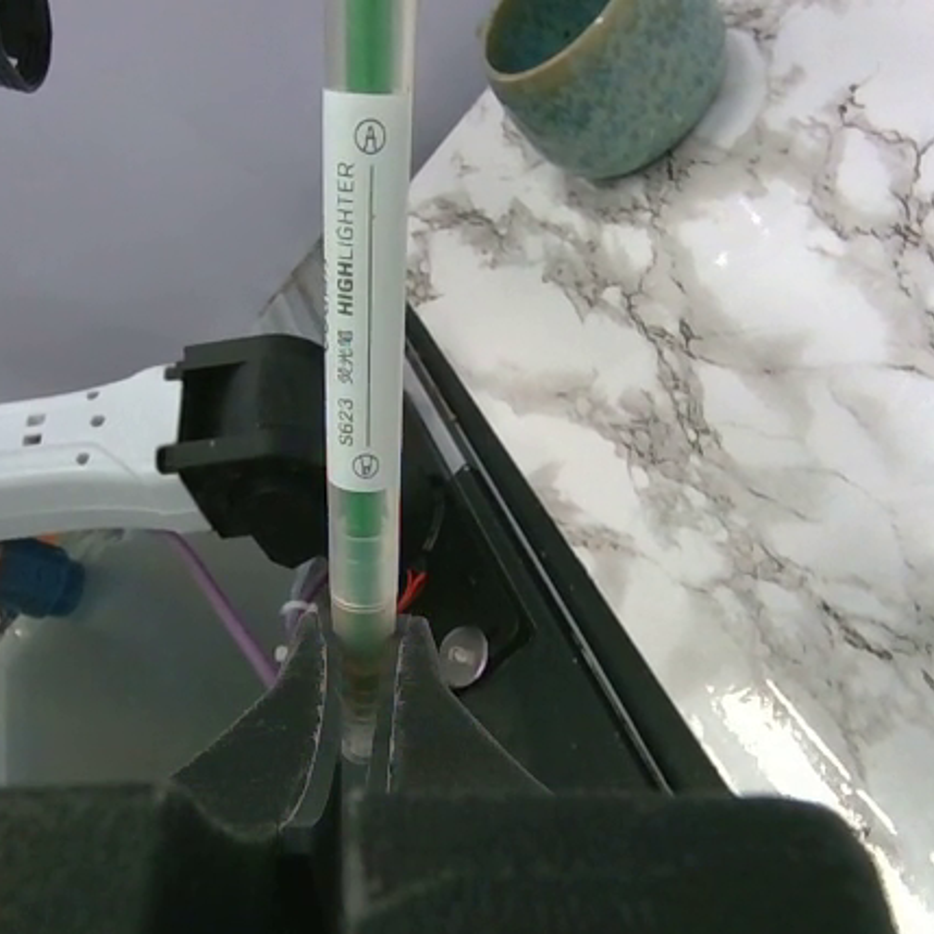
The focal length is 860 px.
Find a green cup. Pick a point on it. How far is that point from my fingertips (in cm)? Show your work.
Where the fingertips would meet: at (373, 640), depth ≈ 14.9 cm
Green cup: at (604, 81), depth ≈ 38.1 cm
Forward = object depth − fingertip depth = 38.1 − 14.9 = 23.2 cm
Right of the fingertips ≈ 9.4 cm
Down from the fingertips ≈ -22.0 cm
Straight-line distance = √(forward² + right² + down²) = √(23.2² + 9.4² + (-22.0)²) = 33.3 cm
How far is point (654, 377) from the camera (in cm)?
38.9
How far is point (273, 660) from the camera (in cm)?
51.7
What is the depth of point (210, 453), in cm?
34.7
